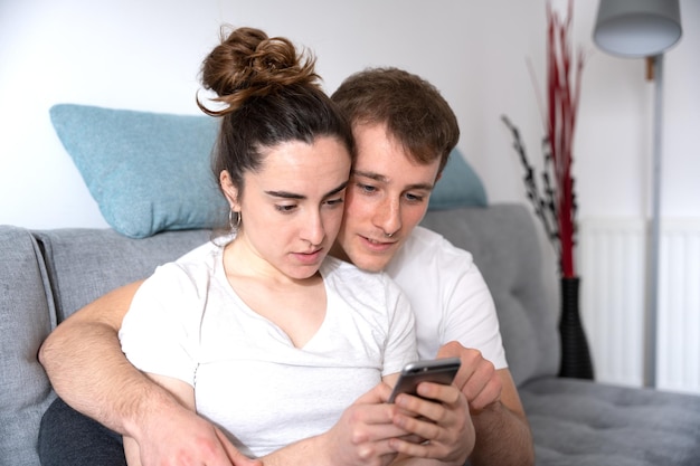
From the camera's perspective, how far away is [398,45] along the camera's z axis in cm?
259

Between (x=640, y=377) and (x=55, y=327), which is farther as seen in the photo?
(x=640, y=377)

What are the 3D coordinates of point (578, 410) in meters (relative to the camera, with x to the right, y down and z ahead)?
(0.66, 0.51, 2.10)

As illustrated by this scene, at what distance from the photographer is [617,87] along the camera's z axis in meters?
3.31

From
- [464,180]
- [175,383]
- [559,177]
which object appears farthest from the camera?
[559,177]

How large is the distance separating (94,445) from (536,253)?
5.86ft

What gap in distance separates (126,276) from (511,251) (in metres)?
1.39

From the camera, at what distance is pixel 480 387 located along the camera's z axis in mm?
1197

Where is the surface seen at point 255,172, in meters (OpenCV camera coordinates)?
(-0.15, -0.09, 1.15)

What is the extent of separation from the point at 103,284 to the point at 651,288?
7.80ft

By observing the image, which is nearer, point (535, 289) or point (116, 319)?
point (116, 319)

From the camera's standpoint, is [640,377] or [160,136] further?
[640,377]

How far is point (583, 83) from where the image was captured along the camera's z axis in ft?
11.1

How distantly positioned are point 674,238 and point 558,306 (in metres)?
0.68

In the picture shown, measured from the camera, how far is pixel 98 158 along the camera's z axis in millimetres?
1475

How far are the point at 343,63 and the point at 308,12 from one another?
0.22 metres

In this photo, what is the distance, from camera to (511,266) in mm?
2354

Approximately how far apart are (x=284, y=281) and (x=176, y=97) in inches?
29.2

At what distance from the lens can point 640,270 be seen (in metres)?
3.20

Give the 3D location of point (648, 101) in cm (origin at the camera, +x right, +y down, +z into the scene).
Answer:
(132, -59, 325)

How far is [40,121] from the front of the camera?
60.0 inches

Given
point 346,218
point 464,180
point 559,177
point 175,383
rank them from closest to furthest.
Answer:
point 175,383, point 346,218, point 464,180, point 559,177

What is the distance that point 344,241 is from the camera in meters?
1.36
